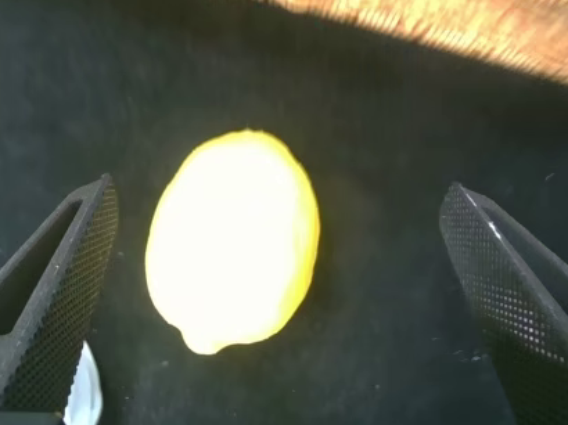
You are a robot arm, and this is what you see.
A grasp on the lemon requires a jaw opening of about 6.9cm.
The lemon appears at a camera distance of 16.4cm.
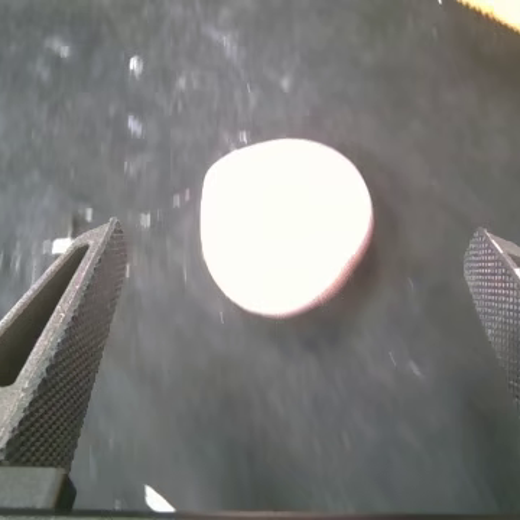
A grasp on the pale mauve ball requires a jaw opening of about 6.5cm.
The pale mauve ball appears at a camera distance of 17.3cm.
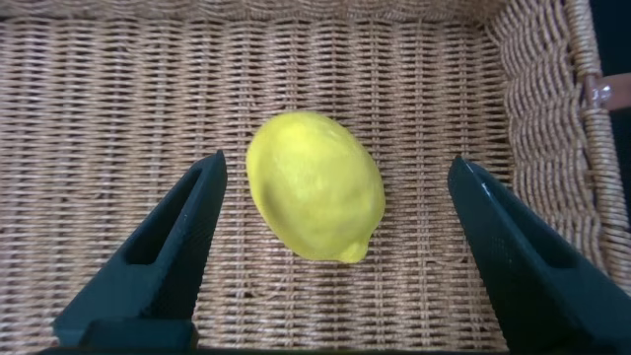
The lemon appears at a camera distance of 14.3cm.
